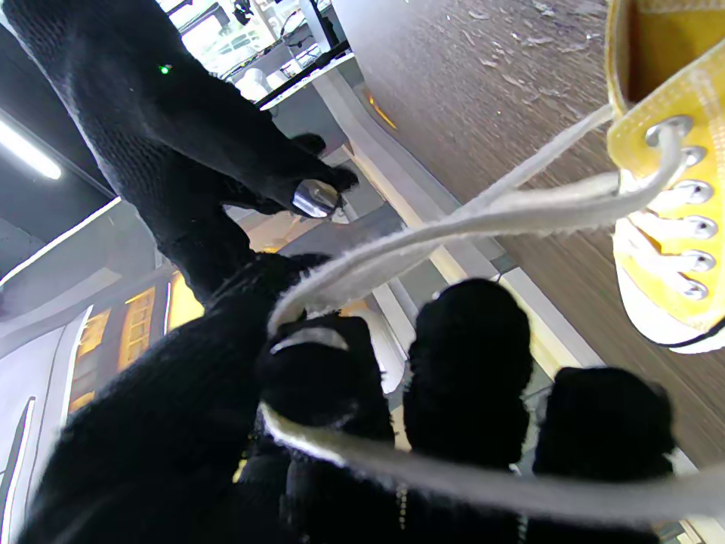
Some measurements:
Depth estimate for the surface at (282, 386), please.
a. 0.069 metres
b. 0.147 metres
a.
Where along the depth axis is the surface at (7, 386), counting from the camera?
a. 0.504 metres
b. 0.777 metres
b.
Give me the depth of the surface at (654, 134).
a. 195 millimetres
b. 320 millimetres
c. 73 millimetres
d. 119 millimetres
d.
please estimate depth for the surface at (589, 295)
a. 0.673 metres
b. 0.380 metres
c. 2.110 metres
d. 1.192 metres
b.
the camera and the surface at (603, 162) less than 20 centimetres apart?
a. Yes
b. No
b.
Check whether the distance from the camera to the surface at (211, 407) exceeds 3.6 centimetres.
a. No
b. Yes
b.
